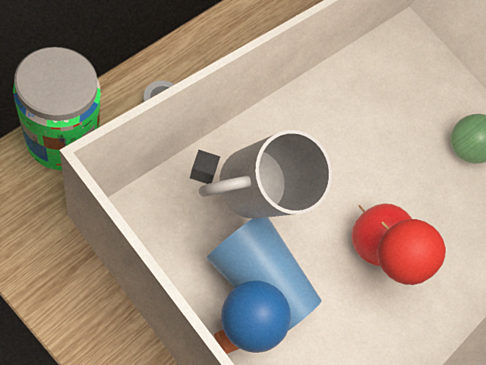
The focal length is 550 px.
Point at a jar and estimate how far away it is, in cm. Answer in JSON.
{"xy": [55, 102], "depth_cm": 50.6}
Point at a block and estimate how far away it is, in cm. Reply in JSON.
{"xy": [204, 166], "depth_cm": 50.6}
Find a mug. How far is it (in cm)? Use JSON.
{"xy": [281, 173], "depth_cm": 57.7}
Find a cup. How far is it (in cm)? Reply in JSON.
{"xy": [266, 265], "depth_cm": 55.4}
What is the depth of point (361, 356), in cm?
62.1
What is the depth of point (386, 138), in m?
0.742
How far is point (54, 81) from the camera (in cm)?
51.3
